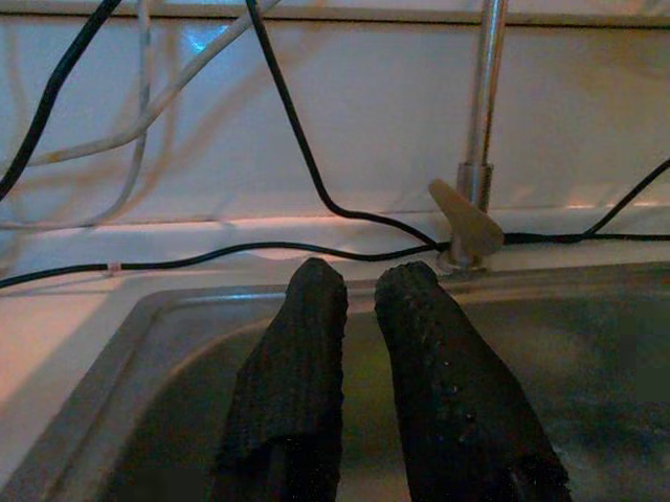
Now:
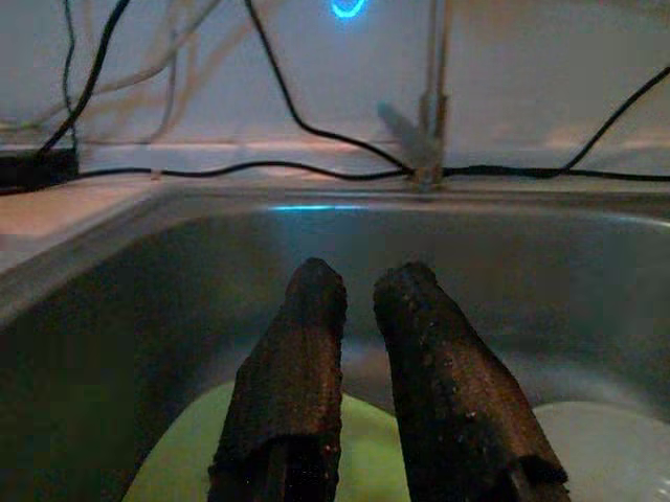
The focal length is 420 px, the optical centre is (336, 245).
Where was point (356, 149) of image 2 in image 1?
[374, 223]
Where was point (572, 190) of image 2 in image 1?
[610, 260]
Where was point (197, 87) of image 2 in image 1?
[170, 155]
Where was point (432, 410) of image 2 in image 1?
on the gripper
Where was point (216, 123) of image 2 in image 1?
[194, 198]
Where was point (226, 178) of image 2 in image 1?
[208, 267]
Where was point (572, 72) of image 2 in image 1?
[593, 135]
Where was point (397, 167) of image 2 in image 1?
[423, 243]
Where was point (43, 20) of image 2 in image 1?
out of view
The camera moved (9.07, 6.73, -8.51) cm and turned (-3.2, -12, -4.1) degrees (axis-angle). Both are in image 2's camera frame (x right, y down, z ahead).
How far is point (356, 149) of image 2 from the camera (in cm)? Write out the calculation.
In image 1: (374, 223)
Lens distortion: small
Corrected for the turn = (374, 223) rotated by (3.2, 12, 4.1) degrees = (469, 204)
Disparity in x = 469 - 356 = 113 px
Pixels from centre = 469 - 336 = 133 px
Depth = (focal length * move right - pixels from centre * move ahead) / disparity = (420 * 9.07 - 133 * (-8.51)) / 113 = (3809.4 - (-1131.83)) / 113 = 4941.23 / 113 = 43.7 cm
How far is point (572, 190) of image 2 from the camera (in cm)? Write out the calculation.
In image 1: (610, 260)
Lens distortion: small
Corrected for the turn = (610, 260) rotated by (3.2, 12, 4.1) degrees = (756, 264)
Disparity in x = 756 - 572 = 184 px
Pixels from centre = 756 - 336 = 420 px
Depth = (focal length * move right - pixels from centre * move ahead) / disparity = (420 * 9.07 - 420 * (-8.51)) / 184 = (3809.4 - (-3574.2)) / 184 = 7383.6 / 184 = 40.1 cm
